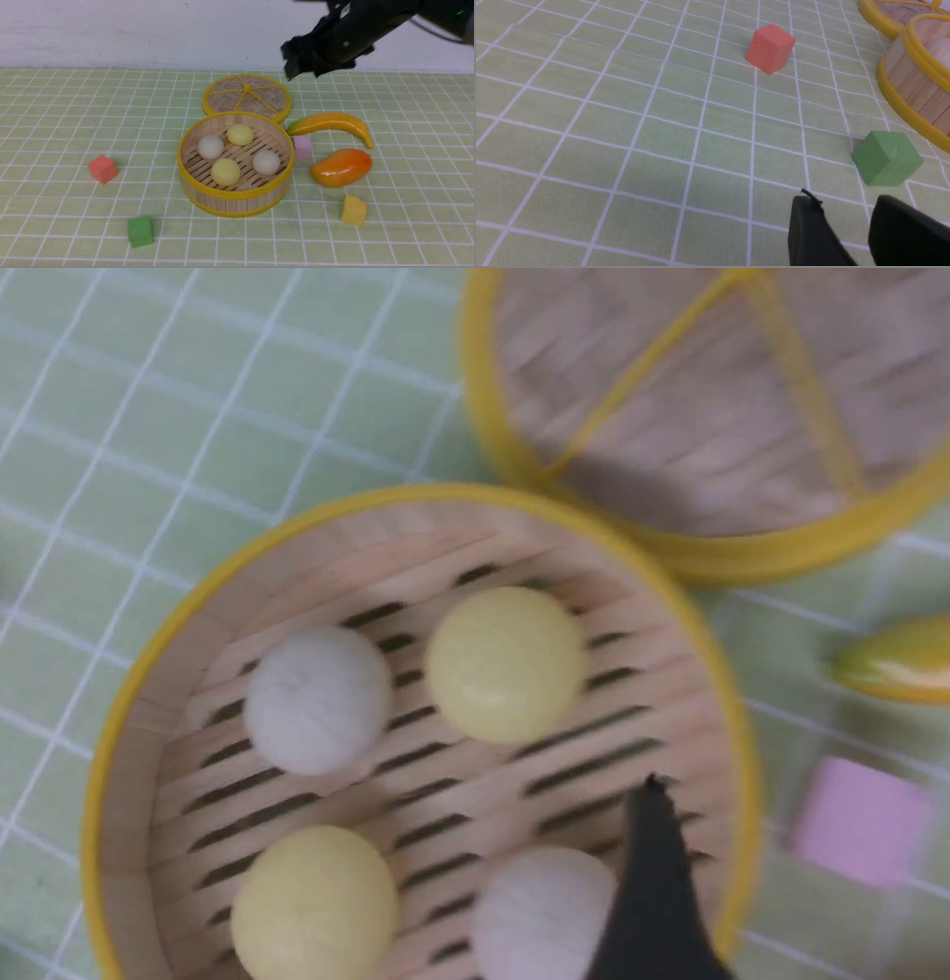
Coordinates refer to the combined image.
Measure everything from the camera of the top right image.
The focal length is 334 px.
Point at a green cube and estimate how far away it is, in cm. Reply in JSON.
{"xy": [887, 158], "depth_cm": 26.8}
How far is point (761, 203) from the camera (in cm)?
24.5
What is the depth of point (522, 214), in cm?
19.5
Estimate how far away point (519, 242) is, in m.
0.183
